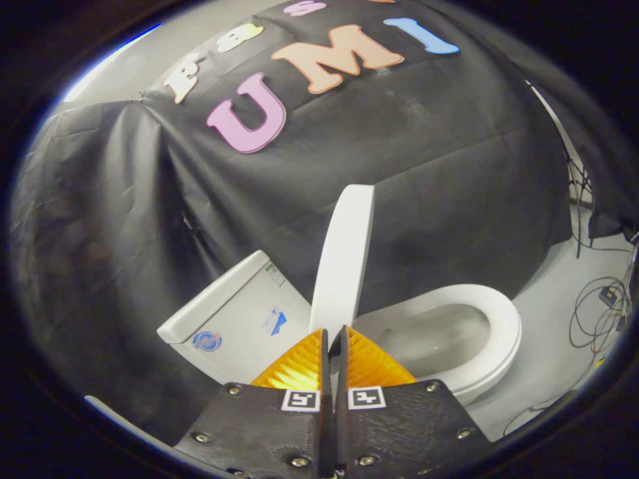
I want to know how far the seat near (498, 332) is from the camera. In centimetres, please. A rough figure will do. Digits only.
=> 26
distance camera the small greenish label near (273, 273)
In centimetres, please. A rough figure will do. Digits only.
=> 52
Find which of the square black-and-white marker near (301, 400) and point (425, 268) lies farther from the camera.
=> point (425, 268)
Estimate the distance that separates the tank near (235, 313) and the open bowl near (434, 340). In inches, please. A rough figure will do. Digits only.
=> 17
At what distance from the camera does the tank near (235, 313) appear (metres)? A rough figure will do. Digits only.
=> 0.37
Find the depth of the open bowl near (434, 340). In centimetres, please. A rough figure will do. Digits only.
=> 40
